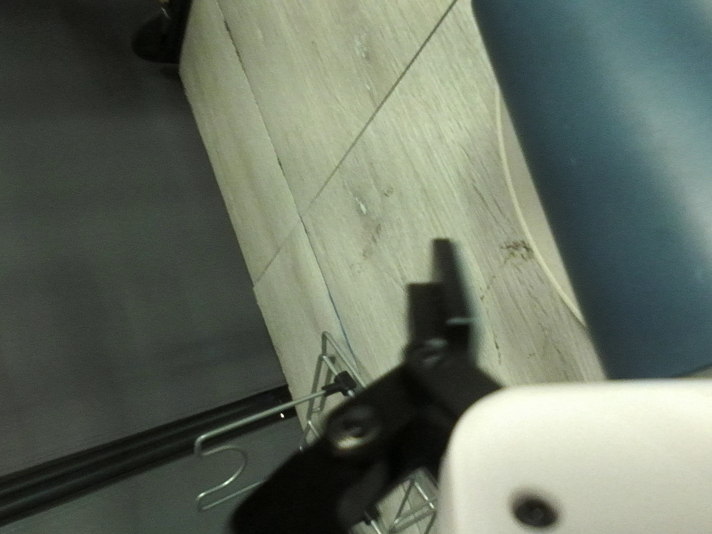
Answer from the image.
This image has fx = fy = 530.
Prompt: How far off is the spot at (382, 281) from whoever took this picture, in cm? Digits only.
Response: 39.1

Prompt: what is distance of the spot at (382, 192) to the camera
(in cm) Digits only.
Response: 37.0

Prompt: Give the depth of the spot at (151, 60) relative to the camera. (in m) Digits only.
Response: 0.695

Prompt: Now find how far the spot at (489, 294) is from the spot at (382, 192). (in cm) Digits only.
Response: 11.2

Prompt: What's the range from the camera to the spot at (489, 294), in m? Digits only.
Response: 0.302

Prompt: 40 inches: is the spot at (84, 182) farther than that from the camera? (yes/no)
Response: No.

